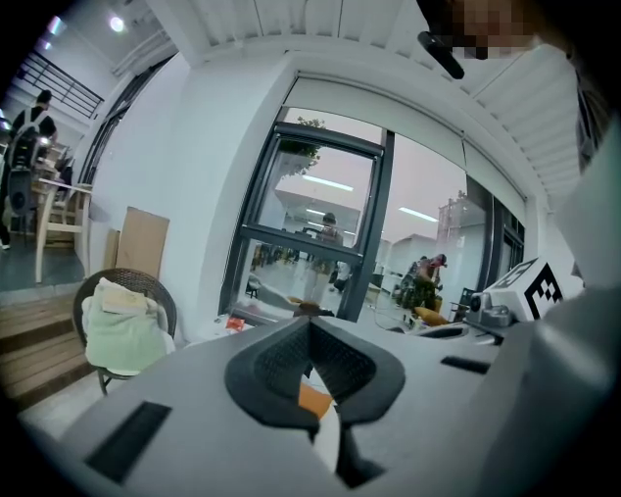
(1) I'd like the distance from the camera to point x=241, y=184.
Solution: Looks like 83.9 centimetres.
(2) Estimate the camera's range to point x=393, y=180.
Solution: 105.1 centimetres, roughly.
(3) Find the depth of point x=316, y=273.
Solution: Approximately 122.6 centimetres.
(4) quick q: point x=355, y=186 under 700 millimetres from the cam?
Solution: No
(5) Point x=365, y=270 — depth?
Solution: Close to 94.1 centimetres.
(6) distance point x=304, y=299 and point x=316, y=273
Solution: roughly 27.2 centimetres
